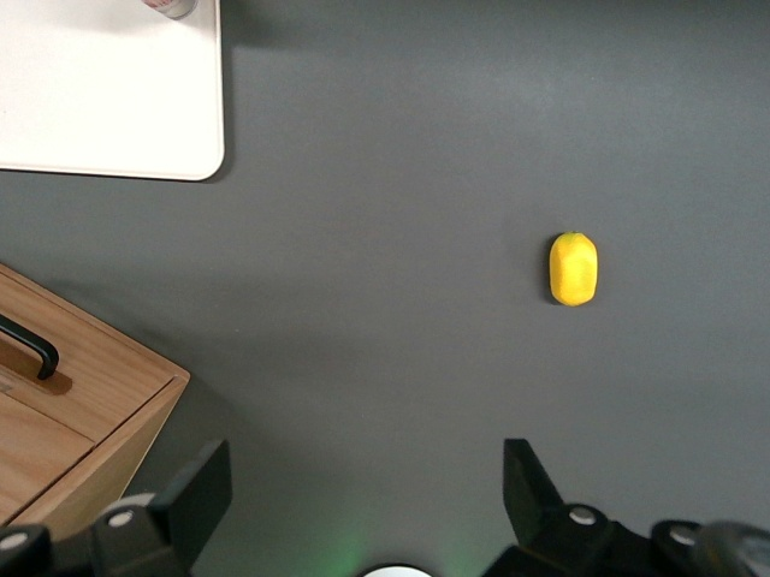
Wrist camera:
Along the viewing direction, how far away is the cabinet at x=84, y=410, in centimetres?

approximately 43.5 cm

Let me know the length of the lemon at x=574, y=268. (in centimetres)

approximately 8.1 cm

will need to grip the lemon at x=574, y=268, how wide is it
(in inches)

approximately 2.0 in

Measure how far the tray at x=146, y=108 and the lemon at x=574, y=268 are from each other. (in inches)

approximately 19.2 in

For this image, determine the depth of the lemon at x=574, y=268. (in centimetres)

approximately 48.7 cm

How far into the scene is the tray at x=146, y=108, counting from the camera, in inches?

approximately 19.4 in

